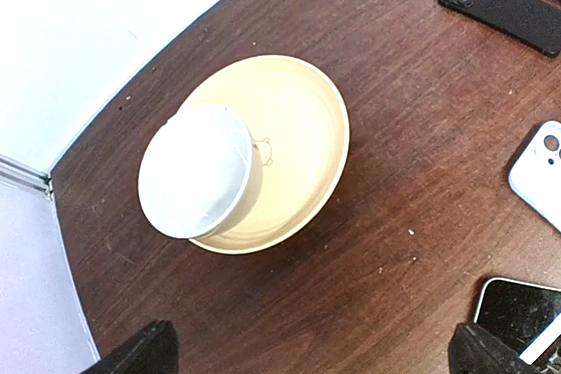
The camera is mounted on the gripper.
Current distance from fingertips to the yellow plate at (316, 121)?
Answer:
24.0 centimeters
